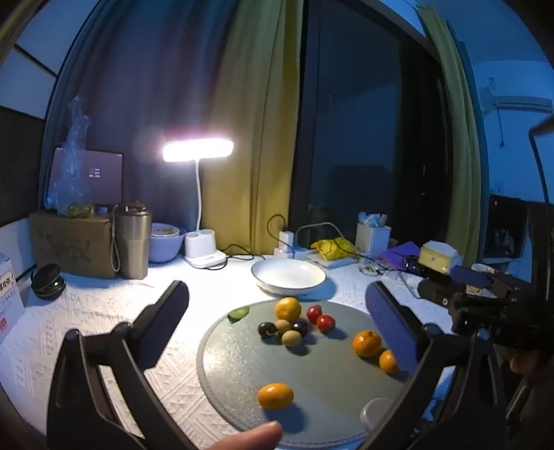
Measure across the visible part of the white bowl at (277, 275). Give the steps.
Real size ≈ 17.0 cm
Opposite edges: (252, 274), (324, 280)
Size in pixels = √((324 - 252)² + (280 - 274)²) = 72 px
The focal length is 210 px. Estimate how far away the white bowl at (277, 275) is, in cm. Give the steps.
Distance = focal length · real size / size in pixels = 210 · 17.0 / 72 = 49.6 cm
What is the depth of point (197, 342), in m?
0.255
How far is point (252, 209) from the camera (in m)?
0.634
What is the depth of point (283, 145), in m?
0.579
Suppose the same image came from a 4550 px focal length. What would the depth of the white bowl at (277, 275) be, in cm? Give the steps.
Distance = focal length · real size / size in pixels = 4550 · 17.0 / 72 = 1074.3 cm
